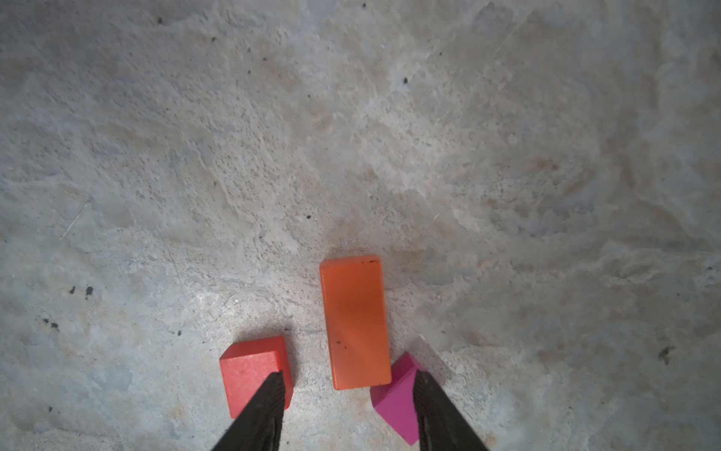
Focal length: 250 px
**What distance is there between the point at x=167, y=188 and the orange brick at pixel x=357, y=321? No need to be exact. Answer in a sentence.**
The point at x=167, y=188 and the orange brick at pixel x=357, y=321 sit about 11cm from each other.

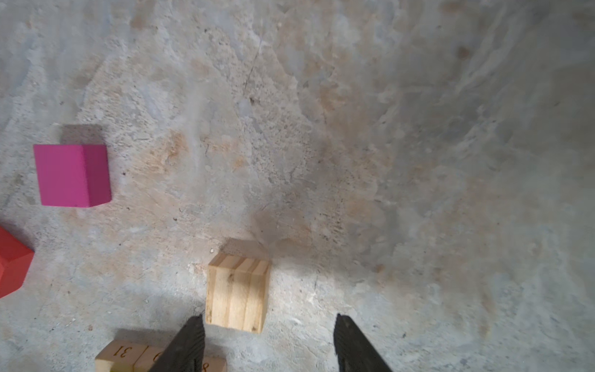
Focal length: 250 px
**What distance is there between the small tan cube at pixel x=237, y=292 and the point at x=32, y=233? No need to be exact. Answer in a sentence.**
The small tan cube at pixel x=237, y=292 and the point at x=32, y=233 sit about 14cm from each other.

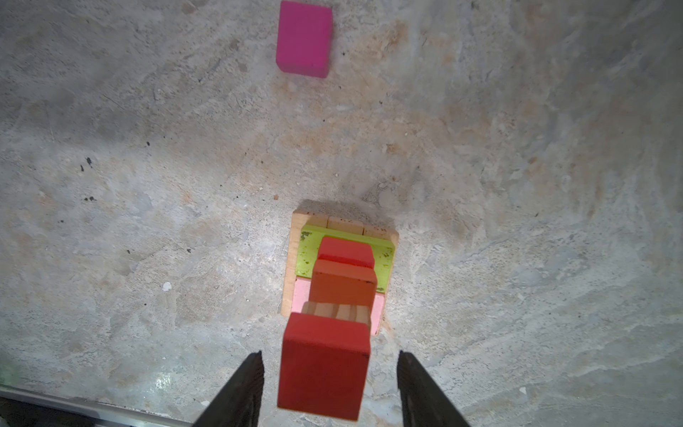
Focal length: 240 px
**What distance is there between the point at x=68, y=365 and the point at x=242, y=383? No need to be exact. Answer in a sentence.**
The point at x=68, y=365 and the point at x=242, y=383 sit about 27cm from each other.

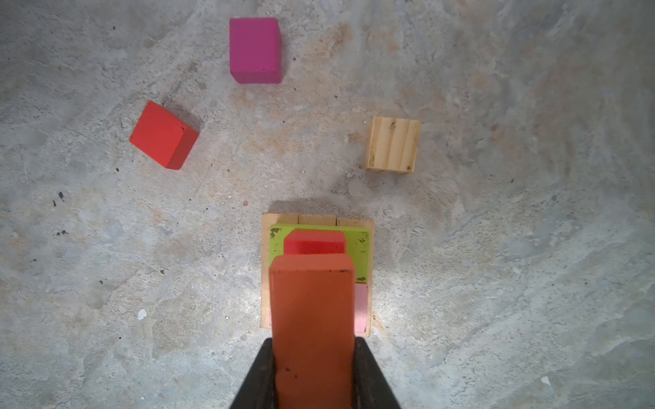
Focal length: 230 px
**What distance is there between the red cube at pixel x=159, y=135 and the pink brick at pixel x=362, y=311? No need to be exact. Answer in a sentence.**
The red cube at pixel x=159, y=135 and the pink brick at pixel x=362, y=311 sit about 17cm from each other.

